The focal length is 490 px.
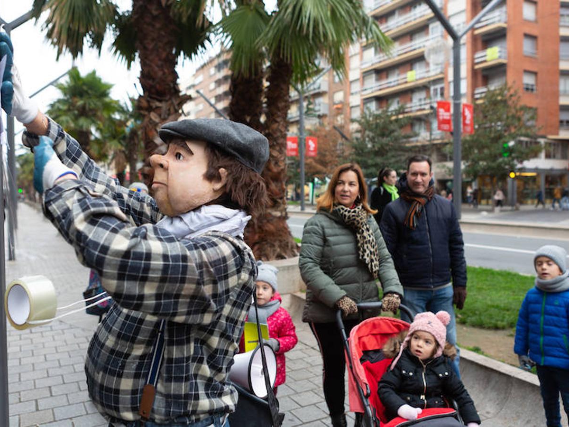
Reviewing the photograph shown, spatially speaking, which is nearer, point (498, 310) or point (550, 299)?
point (550, 299)

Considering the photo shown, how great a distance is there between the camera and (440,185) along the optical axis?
46374 mm

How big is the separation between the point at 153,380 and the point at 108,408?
0.57ft

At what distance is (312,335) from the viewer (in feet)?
18.8

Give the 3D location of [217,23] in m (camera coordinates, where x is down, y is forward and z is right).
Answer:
(-2.67, 6.86, -0.94)

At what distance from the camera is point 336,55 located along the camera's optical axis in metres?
6.95

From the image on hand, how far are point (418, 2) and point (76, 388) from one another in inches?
1909

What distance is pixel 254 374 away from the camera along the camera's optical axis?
1.89 m

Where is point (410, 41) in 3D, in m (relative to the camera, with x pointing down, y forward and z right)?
(-16.59, 47.19, 12.19)

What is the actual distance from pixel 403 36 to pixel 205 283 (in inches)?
2012

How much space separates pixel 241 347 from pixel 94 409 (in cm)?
147

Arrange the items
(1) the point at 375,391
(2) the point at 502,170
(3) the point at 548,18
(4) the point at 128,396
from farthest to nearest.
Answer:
(3) the point at 548,18 → (2) the point at 502,170 → (1) the point at 375,391 → (4) the point at 128,396

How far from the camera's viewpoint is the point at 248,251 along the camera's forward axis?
1368 millimetres

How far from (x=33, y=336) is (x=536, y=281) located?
5.60 metres

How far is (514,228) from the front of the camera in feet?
57.6

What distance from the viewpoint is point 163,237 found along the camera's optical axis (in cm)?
117

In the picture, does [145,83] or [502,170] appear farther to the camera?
[502,170]

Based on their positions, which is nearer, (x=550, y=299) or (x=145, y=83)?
(x=550, y=299)

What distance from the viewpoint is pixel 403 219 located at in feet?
12.8

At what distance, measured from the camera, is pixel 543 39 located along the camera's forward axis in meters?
40.2

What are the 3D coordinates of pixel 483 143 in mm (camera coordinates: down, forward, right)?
(-4671, 32482, 13226)

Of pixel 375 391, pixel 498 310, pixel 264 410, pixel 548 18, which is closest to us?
pixel 264 410

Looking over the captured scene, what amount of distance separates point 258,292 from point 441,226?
61.4 inches
